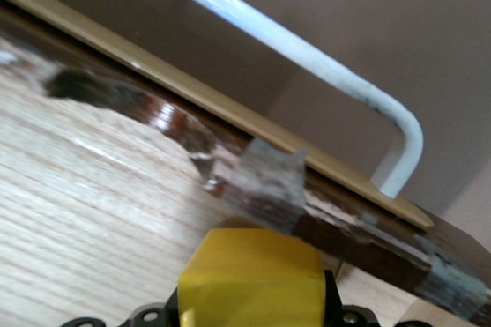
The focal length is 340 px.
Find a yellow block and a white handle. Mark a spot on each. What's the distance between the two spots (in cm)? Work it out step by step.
Yellow block: at (251, 286), depth ≈ 11.7 cm
White handle: at (397, 167), depth ≈ 11.7 cm
Offset in the image plane ≈ 6.4 cm
Depth offset = 11.7 - 11.7 = 0.0 cm
Total distance = sqrt(offset in the image plane^2 + depth offset^2) = sqrt(6.4^2 + 0.0^2) = 6.4 cm
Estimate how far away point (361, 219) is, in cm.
9.5
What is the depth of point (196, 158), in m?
0.089
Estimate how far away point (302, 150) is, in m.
0.110
